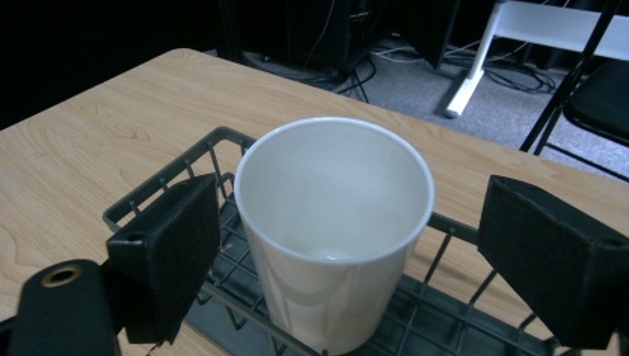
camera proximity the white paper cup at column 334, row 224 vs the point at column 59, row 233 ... the white paper cup at column 334, row 224
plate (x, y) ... not in the image
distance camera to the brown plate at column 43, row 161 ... brown plate not visible
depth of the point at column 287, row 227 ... 17 cm
